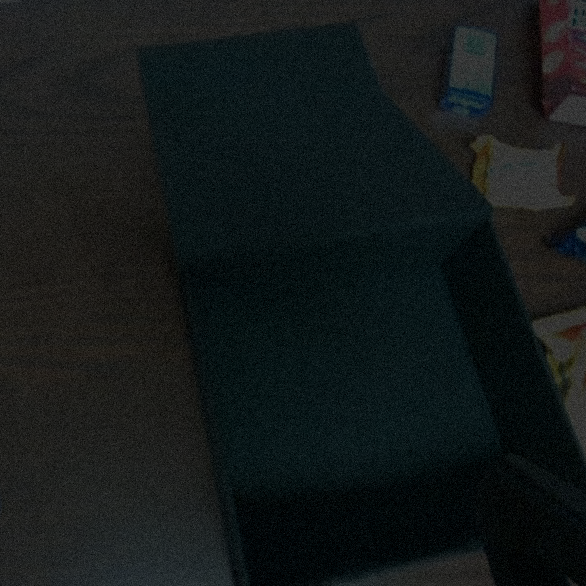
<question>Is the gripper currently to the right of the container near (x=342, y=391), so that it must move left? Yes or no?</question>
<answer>No</answer>
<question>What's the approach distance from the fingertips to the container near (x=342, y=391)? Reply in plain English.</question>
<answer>I'd say 22.8 cm.</answer>
